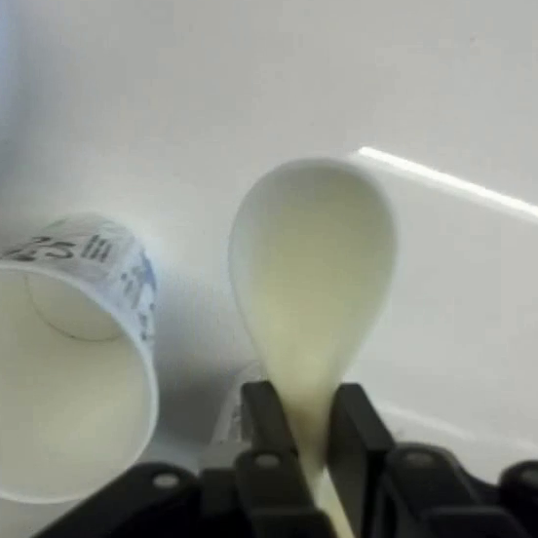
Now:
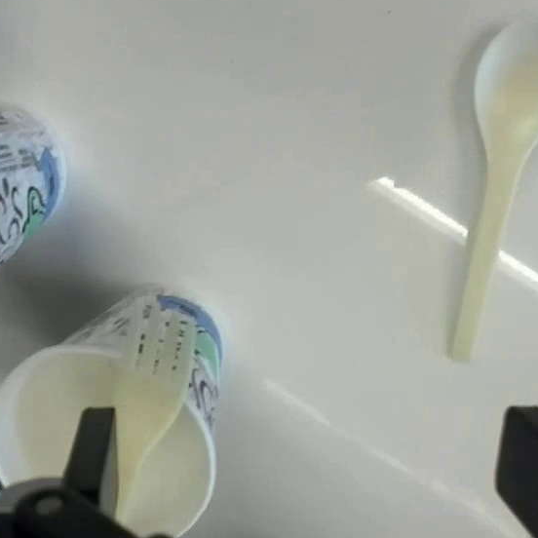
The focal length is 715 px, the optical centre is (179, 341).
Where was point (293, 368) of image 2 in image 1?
[423, 406]
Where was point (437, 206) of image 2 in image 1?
out of view
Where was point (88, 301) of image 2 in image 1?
[198, 387]
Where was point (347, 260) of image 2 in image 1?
[462, 290]
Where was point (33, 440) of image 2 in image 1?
out of view
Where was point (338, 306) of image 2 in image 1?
[460, 336]
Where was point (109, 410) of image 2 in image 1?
on the gripper
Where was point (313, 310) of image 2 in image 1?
[434, 346]
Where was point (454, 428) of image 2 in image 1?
out of view
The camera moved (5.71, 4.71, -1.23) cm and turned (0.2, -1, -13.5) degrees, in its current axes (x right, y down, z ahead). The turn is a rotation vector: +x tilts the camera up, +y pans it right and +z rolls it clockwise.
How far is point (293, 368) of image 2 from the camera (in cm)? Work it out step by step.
Same point in image 1: (423, 406)
Lens distortion: small
Corrected for the turn = (423, 406) rotated by (-0.2, 1, 13.5) degrees = (415, 466)
Disparity in x = 415 - 293 = 122 px
Pixels from centre = 415 - 179 = 236 px
Depth = (focal length · move right - pixels from centre · move ahead) / disparity = (715 · 5.71 - 236 · (-1.23)) / 122 = (4082.65 - (-290.28)) / 122 = 4372.93 / 122 = 35.8 cm
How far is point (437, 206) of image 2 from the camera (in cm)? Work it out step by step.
Same point in image 1: out of view, so can't triangulate
Depth ≈ 31.6 cm
